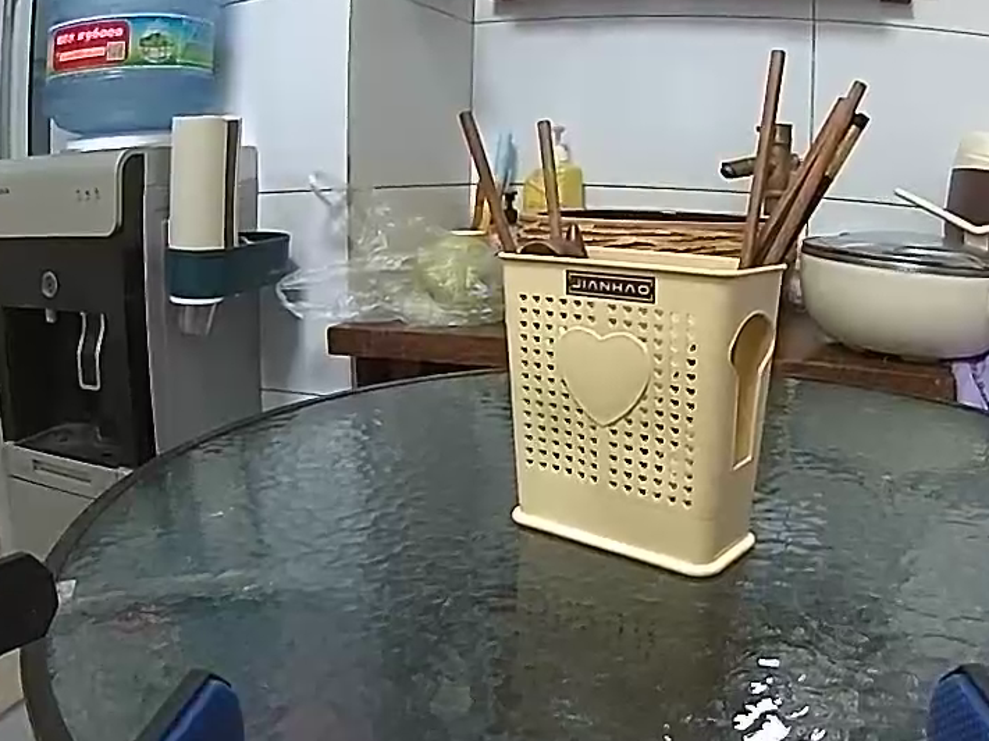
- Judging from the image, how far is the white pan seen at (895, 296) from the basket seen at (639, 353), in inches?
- About 23.7 in apart.
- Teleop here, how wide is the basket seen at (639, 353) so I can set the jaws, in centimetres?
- About 13.6 cm, judging by the image.
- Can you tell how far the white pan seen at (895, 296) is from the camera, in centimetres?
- Estimated at 91.2 cm.
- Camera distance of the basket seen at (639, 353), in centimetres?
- 41.9 cm or so.
